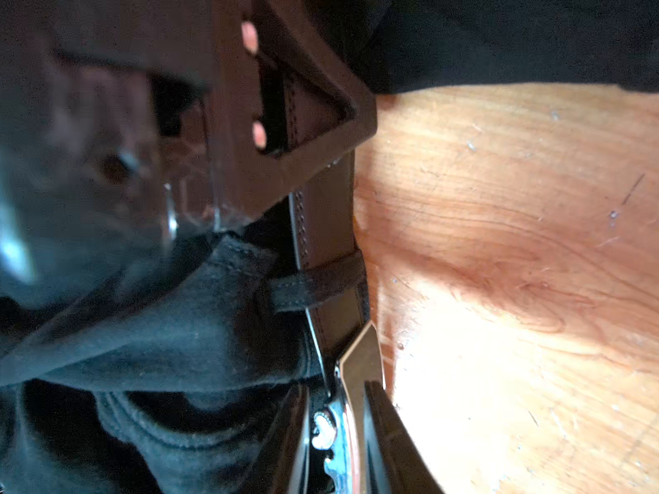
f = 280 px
What depth would a depth sensor at the camera report for the spot at pixel (302, 234)? -> 9.8 centimetres
What depth would a depth sensor at the camera report for the spot at pixel (553, 453)? -> 12.0 centimetres
What depth would a depth sensor at the camera report for the spot at pixel (425, 219)? -> 12.9 centimetres
What depth would a depth sensor at the camera report for the spot at pixel (460, 254)? -> 12.5 centimetres
What depth would a depth sensor at the camera report for the spot at pixel (129, 413)? -> 11.5 centimetres
What depth would a depth sensor at the camera report for the spot at pixel (471, 361)? -> 12.9 centimetres
Tell me if the spot at pixel (139, 349) is beyond 20 centimetres from the camera. True or false? -> false
Let me check the distance from the spot at pixel (129, 413) to the spot at pixel (471, 361). -> 14.9 centimetres
